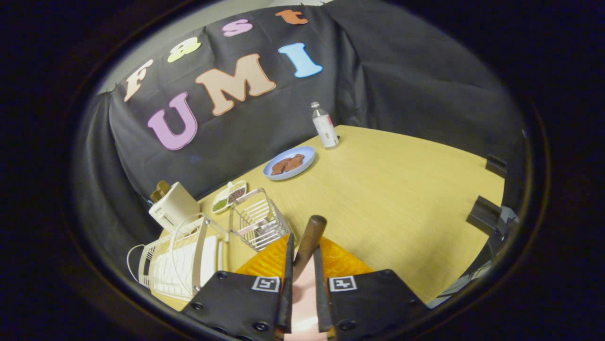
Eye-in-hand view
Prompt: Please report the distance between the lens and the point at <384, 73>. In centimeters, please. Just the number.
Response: 63.2

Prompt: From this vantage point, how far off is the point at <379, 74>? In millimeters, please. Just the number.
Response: 661

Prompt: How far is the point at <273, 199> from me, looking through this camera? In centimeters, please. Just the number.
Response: 41.8

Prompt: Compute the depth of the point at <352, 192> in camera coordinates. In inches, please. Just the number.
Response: 12.4

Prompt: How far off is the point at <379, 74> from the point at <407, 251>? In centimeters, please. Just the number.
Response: 102.4

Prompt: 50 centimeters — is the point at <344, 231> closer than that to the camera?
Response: yes

